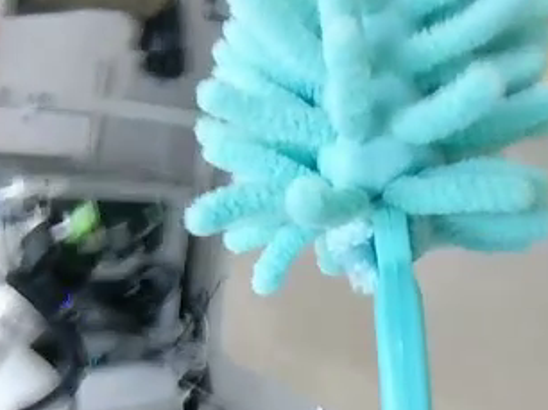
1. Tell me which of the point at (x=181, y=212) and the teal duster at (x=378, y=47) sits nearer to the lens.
The teal duster at (x=378, y=47).
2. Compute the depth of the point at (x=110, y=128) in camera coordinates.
9.9 ft.
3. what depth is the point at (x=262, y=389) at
The depth is 7.1 ft.
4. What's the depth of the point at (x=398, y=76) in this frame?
It's roughly 0.4 ft from the lens.
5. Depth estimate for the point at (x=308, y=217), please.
The camera is 0.4 ft from the point at (x=308, y=217).
